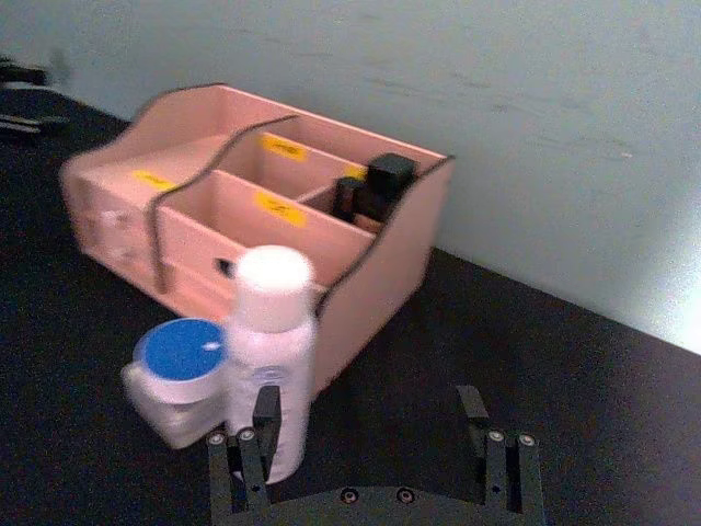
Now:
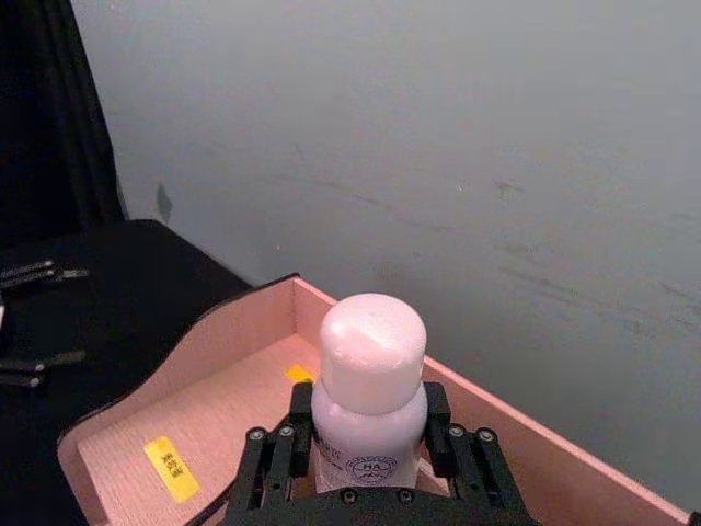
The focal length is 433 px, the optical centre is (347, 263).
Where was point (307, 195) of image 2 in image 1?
[221, 41]
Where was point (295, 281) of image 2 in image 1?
[220, 87]
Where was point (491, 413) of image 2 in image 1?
[357, 138]
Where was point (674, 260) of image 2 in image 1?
[456, 55]
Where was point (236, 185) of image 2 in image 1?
[150, 40]
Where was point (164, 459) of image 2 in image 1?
[146, 178]
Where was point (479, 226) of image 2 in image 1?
[352, 49]
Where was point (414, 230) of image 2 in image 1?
[308, 60]
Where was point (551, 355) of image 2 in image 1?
[396, 137]
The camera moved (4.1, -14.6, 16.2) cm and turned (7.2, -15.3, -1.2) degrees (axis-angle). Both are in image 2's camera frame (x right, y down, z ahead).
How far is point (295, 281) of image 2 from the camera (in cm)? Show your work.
Match in image 1: (220, 87)
Lens distortion: small
Without the rotation = (220, 87) rotated by (-7.2, 15.3, 1.2) degrees = (345, 152)
Disparity in y = 152 − 281 = -129 px
Pixels from centre = 152 − 263 = -111 px
Depth = (focal length × move down − pixels from centre × move ahead) ÷ disparity = (433 × (-14.6) − (-111) × 16.2) ÷ (-129) = (-6321.8 − (-1798.2)) ÷ (-129) = -4523.6 ÷ (-129) = 35.1 cm
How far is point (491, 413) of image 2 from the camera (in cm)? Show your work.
Match in image 1: (357, 138)
Lens distortion: small
Without the rotation = (357, 138) rotated by (-7.2, 15.3, 1.2) degrees = (477, 193)
Disparity in y = 193 − 413 = -220 px
Pixels from centre = 193 − 263 = -70 px
Depth = (focal length × move down − pixels from centre × move ahead) ÷ disparity = (433 × (-14.6) − (-70) × 16.2) ÷ (-220) = (-6321.8 − (-1134)) ÷ (-220) = -5187.8 ÷ (-220) = 23.6 cm
